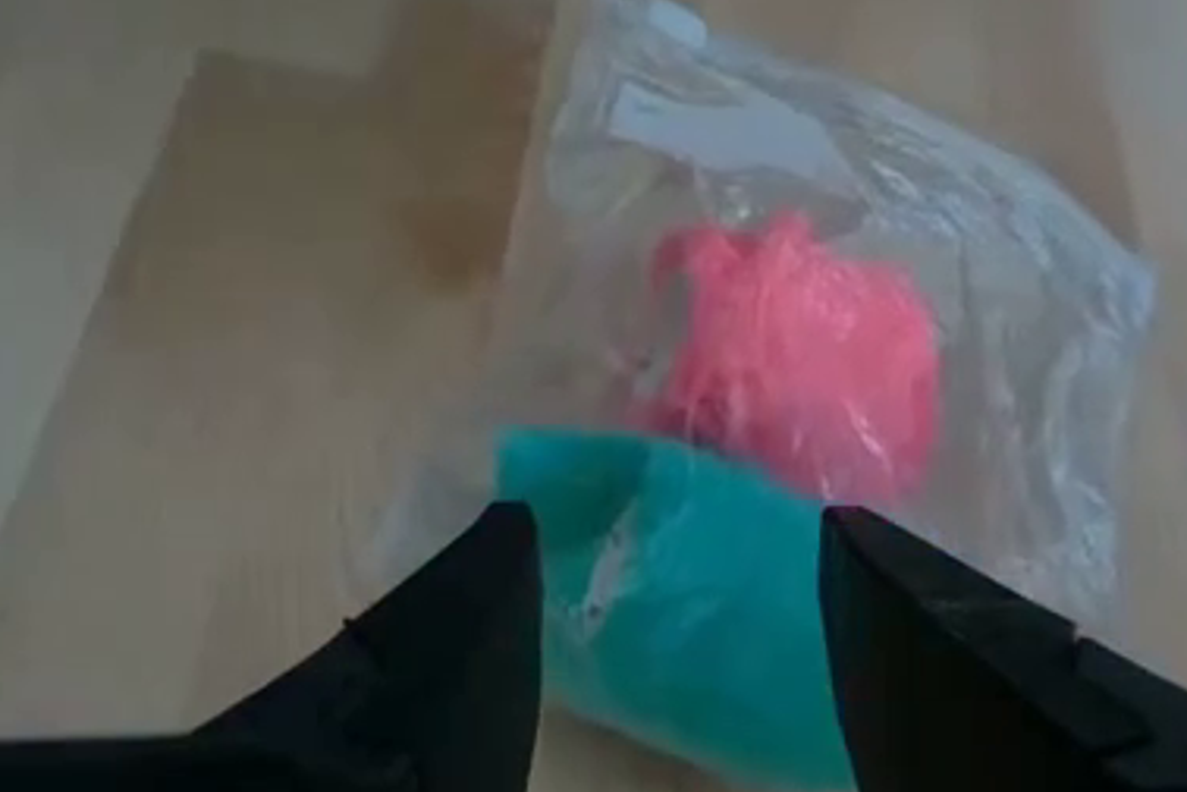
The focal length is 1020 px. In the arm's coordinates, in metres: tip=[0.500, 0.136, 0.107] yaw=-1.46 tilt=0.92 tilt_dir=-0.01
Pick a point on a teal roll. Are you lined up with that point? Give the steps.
Teal roll: at (661, 620)
Spot straight below the gripper: (586, 680)
Error right in the image ≈ 0.010 m
Error up in the image ≈ 0.008 m
Image right, in the arm's axes = (cos(yaw), sin(yaw)) = (cos(-1.46), sin(-1.46)) = (0.111, -0.994)
Image up, in the arm's axes = (-sin(yaw), cos(yaw)) = (0.994, 0.111)
Move = error right · image right + error up · image up = 0.010 · (0.111, -0.994) + 0.008 · (0.994, 0.111) = (0.009, -0.009) m
New position = tip + move = (0.500, 0.136) + (0.009, -0.009) = (0.509, 0.127) m
Length of the move = √(0.009² + (-0.009)²) = 0.013 m
Lined up (within 0.02 m)? 0.013 < 0.02, so yes
